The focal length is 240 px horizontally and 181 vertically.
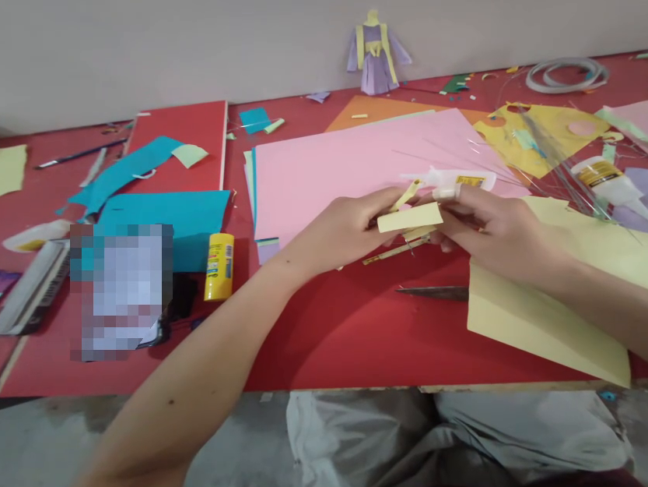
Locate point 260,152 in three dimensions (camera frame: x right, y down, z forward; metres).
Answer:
(-0.090, -0.179, 0.378)

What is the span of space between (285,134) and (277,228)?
8.38 inches

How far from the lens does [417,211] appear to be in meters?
0.175

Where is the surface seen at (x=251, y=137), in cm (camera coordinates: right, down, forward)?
(-11.0, -22.0, 40.1)

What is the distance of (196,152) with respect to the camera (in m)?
0.393

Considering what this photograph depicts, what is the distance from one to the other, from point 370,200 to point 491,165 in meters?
0.203

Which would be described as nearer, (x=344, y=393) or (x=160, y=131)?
(x=344, y=393)

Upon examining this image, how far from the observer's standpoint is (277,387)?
0.780ft

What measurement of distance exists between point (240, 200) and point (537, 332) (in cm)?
37.2

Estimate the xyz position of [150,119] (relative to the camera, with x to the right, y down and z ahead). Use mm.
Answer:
(-281, -273, 450)

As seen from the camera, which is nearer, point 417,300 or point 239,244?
point 417,300

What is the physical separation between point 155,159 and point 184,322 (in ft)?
1.032

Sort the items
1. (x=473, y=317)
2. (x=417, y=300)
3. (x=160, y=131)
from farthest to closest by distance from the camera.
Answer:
(x=160, y=131), (x=417, y=300), (x=473, y=317)

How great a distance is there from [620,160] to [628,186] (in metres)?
0.068

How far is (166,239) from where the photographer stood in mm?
292

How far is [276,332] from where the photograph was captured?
0.837ft

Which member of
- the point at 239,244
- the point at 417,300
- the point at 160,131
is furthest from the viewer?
the point at 160,131

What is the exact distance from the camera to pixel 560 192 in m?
0.237

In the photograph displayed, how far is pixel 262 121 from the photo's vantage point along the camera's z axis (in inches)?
16.08

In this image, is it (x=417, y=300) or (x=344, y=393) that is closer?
(x=417, y=300)

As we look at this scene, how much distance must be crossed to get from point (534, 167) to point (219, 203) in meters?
0.401

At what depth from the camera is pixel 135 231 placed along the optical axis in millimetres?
302

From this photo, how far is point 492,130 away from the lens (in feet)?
0.966
